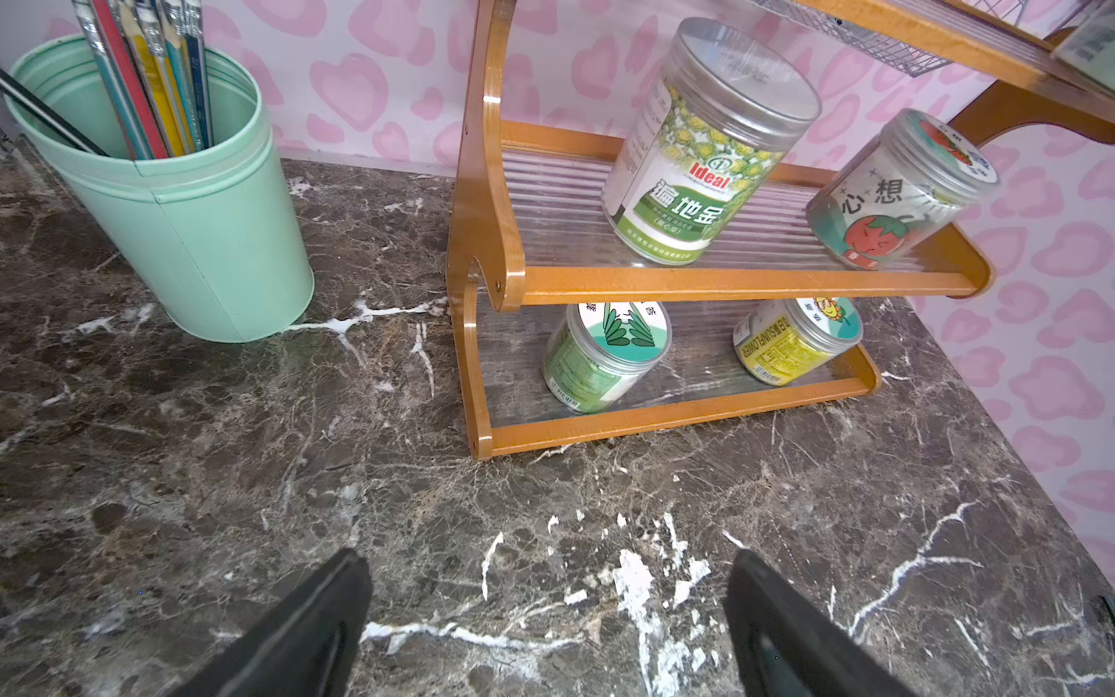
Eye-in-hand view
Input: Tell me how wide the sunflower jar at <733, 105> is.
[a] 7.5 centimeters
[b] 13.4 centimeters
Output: a
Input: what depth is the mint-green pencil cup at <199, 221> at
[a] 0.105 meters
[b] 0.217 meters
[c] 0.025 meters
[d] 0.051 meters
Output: b
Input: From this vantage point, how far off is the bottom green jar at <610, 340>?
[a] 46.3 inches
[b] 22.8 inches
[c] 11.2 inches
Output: c
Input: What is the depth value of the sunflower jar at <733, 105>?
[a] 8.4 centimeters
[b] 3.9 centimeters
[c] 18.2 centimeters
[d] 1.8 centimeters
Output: c
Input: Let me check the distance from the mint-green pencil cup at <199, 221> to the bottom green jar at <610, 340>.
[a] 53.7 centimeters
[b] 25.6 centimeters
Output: b
